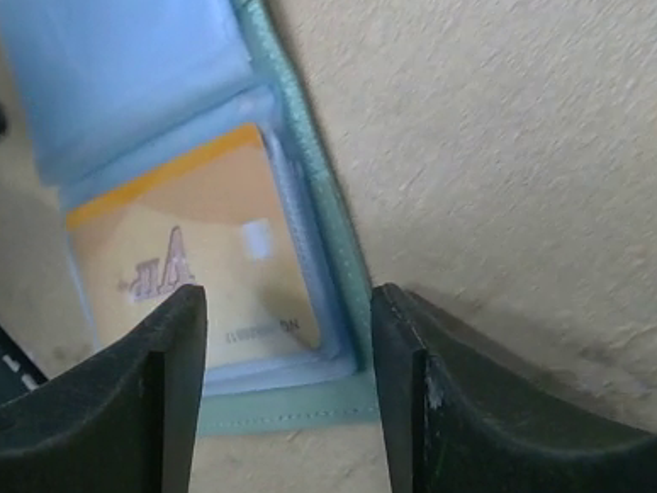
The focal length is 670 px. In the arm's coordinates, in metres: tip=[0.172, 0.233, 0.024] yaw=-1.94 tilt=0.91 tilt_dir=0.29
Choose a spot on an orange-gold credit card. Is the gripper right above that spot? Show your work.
Orange-gold credit card: at (202, 218)
Going straight down, the gripper lands at: (301, 292)
Offset right in the picture ≈ -0.029 m
Offset up in the picture ≈ 0.014 m
Picture right, in the arm's axes = (cos(yaw), sin(yaw)) = (cos(-1.94), sin(-1.94)) = (-0.361, -0.933)
Picture up, in the arm's axes = (-sin(yaw), cos(yaw)) = (0.933, -0.361)
Move = offset right × picture right + offset up × picture up = -0.029 × (-0.361, -0.933) + 0.014 × (0.933, -0.361) = (0.024, 0.022) m
New position = tip + move = (0.172, 0.233) + (0.024, 0.022) = (0.196, 0.255) m
Length of the move = √(0.024² + 0.022²) = 0.033 m
Lined up (within 0.02 m)? 0.033 ≥ 0.02, so no
